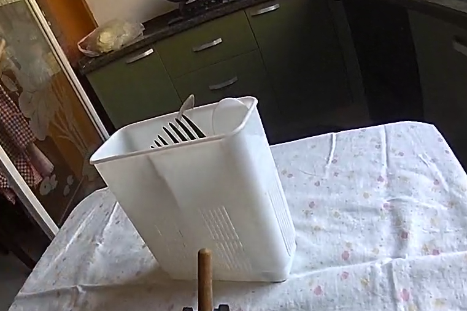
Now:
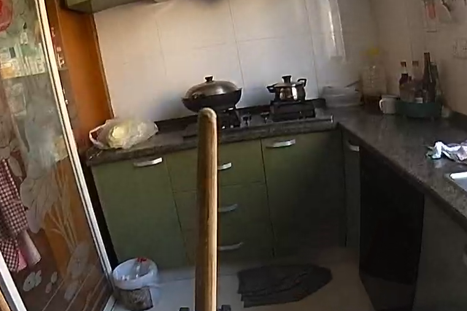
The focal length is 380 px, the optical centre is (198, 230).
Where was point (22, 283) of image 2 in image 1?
[39, 189]
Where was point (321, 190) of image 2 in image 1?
[317, 48]
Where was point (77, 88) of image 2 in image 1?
[56, 10]
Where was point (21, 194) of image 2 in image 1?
[21, 107]
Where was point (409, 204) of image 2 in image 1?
[395, 25]
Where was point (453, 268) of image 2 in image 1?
[449, 65]
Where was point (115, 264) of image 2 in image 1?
hidden
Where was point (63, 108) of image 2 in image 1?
[46, 28]
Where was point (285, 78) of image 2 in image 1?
out of view
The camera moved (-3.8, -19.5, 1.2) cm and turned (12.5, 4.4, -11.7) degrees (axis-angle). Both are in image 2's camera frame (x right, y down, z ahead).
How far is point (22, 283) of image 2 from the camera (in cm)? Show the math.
In image 1: (39, 189)
Lens distortion: too large to triangulate
Estimated depth ≈ 127.1 cm
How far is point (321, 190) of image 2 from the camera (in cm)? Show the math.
In image 1: (317, 48)
Lens distortion: too large to triangulate
Estimated depth ≈ 185.8 cm
